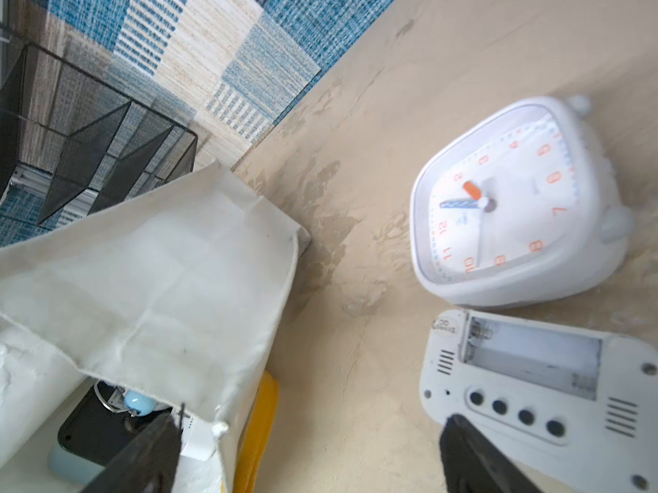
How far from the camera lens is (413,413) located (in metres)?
0.197

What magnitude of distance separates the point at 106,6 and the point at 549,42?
1.793 ft

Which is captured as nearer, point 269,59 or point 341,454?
point 341,454

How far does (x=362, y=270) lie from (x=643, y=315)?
0.550ft

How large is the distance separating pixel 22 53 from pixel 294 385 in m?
0.560

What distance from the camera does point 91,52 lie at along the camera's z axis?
492 millimetres

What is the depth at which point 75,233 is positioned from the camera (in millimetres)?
186

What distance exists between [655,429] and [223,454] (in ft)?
0.556

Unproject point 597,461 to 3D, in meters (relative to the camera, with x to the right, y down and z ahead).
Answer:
(0.093, 0.070, 0.114)

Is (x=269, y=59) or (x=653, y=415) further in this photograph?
(x=269, y=59)

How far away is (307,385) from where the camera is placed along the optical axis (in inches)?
10.69

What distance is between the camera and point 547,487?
0.473 ft

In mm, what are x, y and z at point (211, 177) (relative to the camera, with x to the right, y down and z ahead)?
(-119, -64, 315)

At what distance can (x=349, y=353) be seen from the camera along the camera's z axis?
250mm

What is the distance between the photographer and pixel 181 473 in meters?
0.316

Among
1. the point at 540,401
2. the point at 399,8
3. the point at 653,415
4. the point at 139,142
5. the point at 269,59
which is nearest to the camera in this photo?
the point at 653,415

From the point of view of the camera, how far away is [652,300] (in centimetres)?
14.3

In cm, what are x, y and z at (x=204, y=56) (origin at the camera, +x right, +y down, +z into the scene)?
(-19.8, -27.9, 49.9)

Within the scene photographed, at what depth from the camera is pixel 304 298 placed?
31.5 centimetres

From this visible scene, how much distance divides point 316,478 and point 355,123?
0.319 meters

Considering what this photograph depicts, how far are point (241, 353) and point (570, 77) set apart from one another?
0.252 m

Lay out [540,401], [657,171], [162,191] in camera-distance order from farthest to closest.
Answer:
1. [162,191]
2. [657,171]
3. [540,401]

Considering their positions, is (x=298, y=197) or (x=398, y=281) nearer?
(x=398, y=281)
